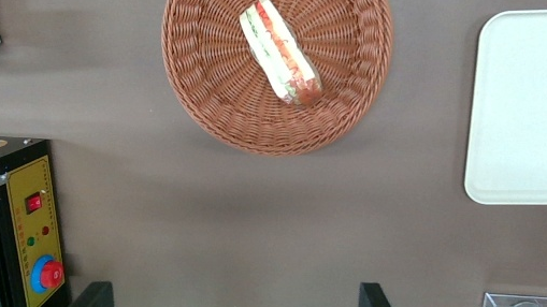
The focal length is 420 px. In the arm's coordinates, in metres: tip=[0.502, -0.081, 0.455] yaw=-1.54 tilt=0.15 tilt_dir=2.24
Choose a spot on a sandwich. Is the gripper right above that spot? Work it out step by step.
Sandwich: at (283, 50)
Where the gripper would land: (298, 113)
Offset right in the image ~ -0.014 m
Offset up in the image ~ 0.086 m
Image right, in the arm's axes = (cos(yaw), sin(yaw)) = (cos(-1.54), sin(-1.54)) = (0.031, -1.000)
Image up, in the arm's axes = (-sin(yaw), cos(yaw)) = (1.000, 0.031)
Move = offset right * image right + offset up * image up = -0.014 * (0.031, -1.000) + 0.086 * (1.000, 0.031) = (0.086, 0.017) m
Goal = tip + move = (0.502, -0.081) + (0.086, 0.017) = (0.588, -0.064) m
Length of the move = sqrt(0.086**2 + 0.017**2) = 0.088 m
Lined up (within 0.02 m)? 0.088 >= 0.02, so no
